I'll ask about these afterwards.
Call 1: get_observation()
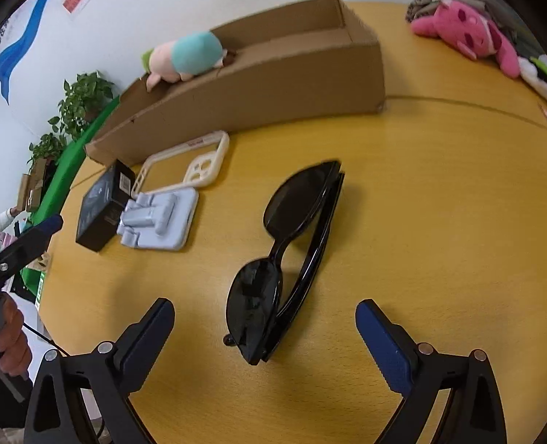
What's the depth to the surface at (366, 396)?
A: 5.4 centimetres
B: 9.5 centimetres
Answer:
B: 9.5 centimetres
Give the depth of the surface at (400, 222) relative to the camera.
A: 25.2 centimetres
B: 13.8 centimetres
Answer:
B: 13.8 centimetres
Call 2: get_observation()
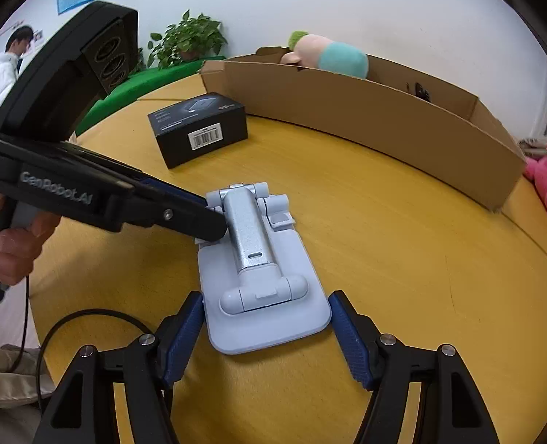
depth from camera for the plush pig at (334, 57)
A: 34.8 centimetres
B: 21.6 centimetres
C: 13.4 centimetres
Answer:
A: 34.8 centimetres
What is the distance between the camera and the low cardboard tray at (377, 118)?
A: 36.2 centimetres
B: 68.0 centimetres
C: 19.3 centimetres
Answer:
C: 19.3 centimetres
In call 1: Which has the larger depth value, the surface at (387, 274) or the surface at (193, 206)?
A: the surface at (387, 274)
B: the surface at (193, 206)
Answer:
B: the surface at (193, 206)
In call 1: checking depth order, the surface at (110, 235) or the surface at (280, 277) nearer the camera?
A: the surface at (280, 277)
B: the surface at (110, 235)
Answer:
A: the surface at (280, 277)
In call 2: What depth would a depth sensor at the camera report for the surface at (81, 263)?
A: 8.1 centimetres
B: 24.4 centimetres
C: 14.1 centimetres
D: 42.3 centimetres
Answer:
C: 14.1 centimetres
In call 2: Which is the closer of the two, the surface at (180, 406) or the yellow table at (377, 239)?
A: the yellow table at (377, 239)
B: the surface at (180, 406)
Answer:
B: the surface at (180, 406)
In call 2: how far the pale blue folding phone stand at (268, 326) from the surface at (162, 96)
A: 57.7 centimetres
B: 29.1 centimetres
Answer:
A: 57.7 centimetres
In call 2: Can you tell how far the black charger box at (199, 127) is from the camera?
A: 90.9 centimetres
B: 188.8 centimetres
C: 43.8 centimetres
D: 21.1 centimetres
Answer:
D: 21.1 centimetres
